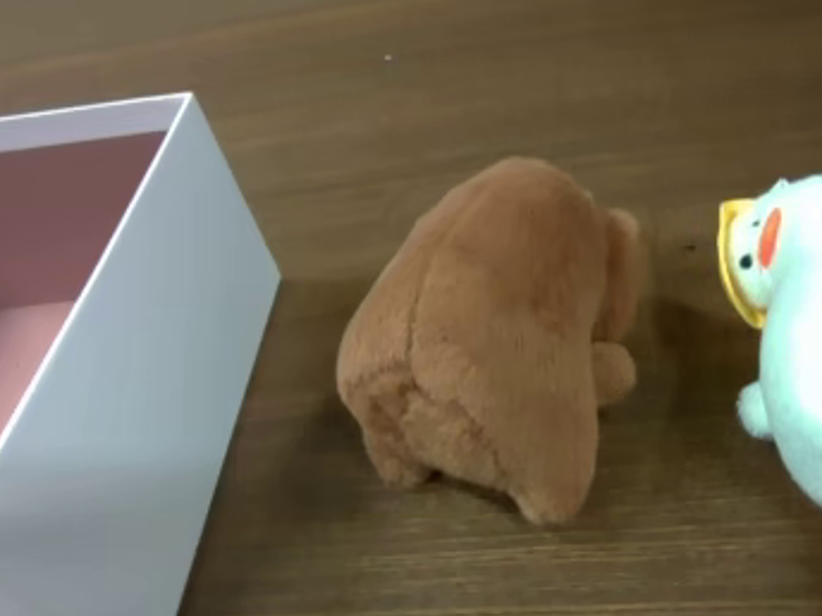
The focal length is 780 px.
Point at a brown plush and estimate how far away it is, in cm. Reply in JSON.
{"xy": [483, 359], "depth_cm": 21.1}
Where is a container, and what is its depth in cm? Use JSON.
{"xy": [151, 433], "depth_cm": 24.2}
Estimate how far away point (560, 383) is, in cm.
22.5
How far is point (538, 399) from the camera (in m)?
0.22
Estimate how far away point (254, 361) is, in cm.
32.0
